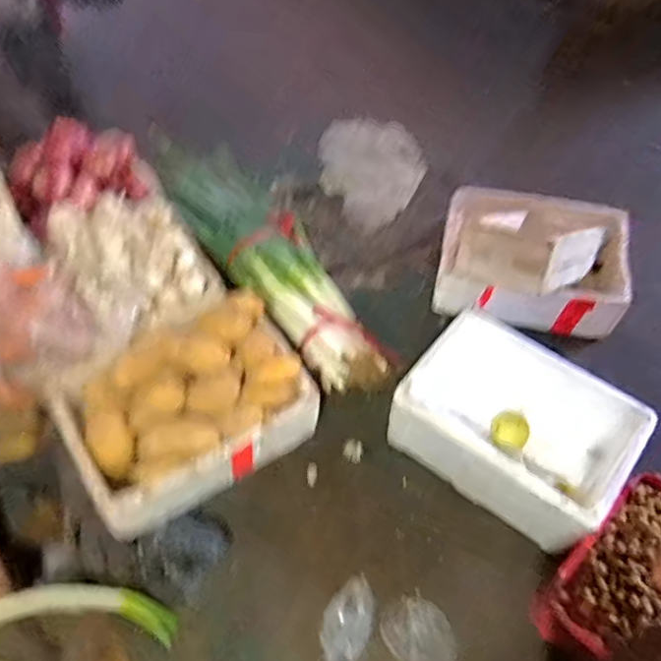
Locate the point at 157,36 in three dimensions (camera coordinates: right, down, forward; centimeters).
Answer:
(-61.0, -102.5, 208.7)

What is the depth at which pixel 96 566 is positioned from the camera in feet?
3.473

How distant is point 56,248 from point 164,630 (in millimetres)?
814

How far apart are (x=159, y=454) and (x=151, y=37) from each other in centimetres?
171.2

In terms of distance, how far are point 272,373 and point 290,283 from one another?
37.8 centimetres

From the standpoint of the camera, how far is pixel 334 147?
7.040 feet

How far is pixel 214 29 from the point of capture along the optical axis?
2.167 m

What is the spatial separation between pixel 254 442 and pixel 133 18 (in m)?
1.684

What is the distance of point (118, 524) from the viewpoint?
94.8 centimetres

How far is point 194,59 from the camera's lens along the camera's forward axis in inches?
86.44

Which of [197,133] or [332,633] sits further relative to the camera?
[197,133]

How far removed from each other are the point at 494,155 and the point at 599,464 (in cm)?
119.8

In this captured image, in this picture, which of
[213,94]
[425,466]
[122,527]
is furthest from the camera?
[213,94]

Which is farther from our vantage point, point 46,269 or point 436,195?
point 436,195

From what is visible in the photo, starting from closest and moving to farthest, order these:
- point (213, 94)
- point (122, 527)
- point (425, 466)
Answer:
point (122, 527), point (425, 466), point (213, 94)

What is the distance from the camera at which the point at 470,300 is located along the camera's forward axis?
4.753ft

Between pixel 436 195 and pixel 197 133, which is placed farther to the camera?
pixel 197 133

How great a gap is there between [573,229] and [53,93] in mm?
1812

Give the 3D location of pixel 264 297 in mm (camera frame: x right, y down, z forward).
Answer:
(-159, -74, 1342)

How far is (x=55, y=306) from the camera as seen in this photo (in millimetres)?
1026

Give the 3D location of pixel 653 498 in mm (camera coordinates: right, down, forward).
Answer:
(623, 325, 1024)

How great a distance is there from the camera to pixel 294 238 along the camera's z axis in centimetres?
150.3

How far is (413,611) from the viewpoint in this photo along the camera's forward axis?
3.344 feet
